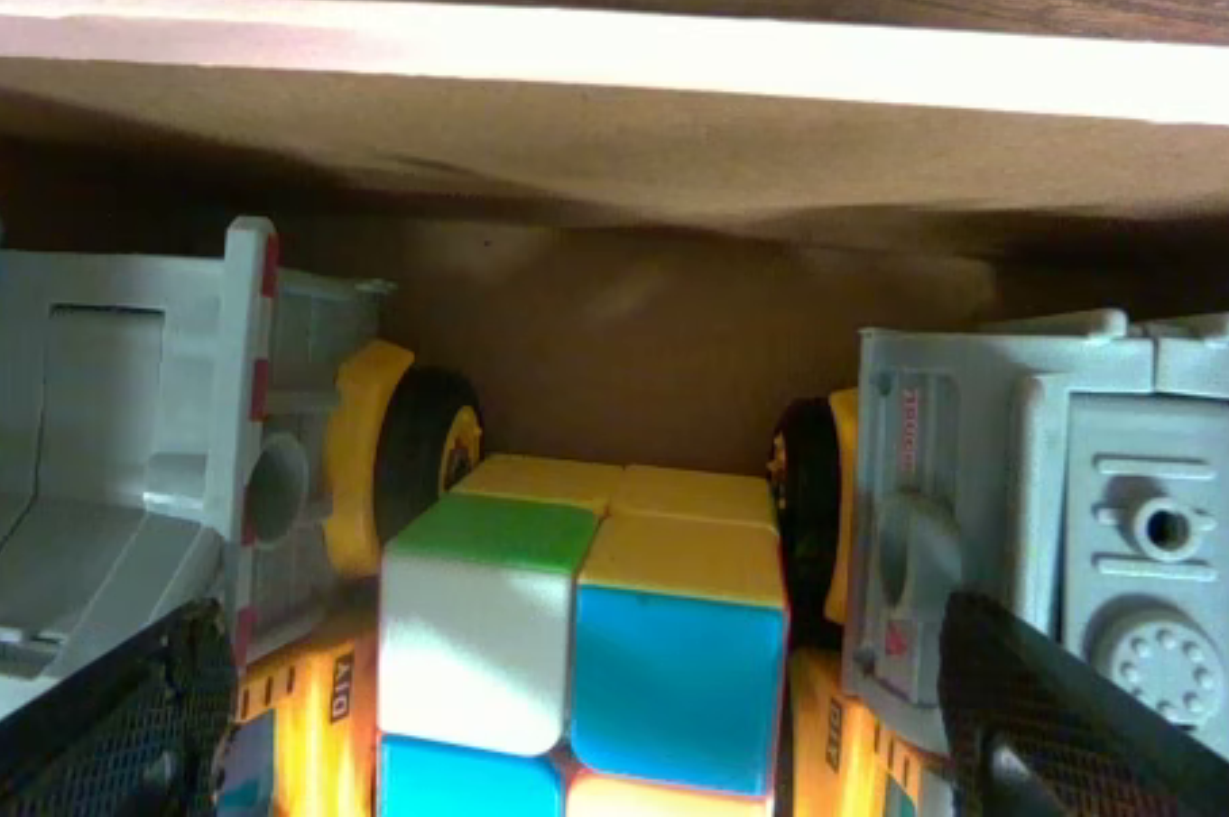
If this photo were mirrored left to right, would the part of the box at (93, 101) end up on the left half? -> No
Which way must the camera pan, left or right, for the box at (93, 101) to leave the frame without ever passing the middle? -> Right
